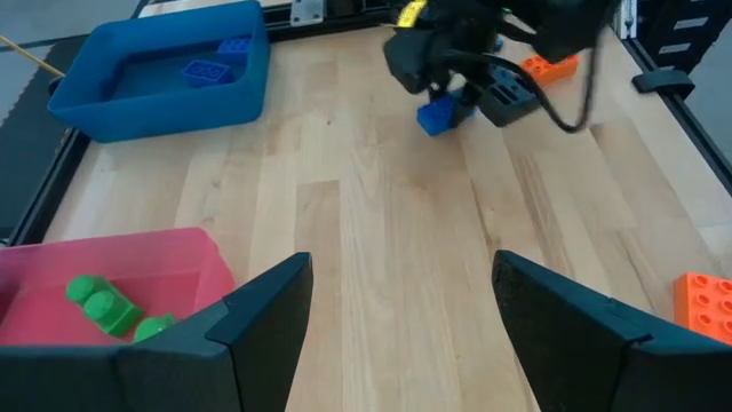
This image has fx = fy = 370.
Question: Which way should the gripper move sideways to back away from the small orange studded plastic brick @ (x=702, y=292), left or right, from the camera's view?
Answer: Left

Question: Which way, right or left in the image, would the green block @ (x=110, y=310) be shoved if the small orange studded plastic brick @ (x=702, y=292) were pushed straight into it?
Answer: Left

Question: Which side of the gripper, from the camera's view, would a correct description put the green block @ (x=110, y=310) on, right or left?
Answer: Left

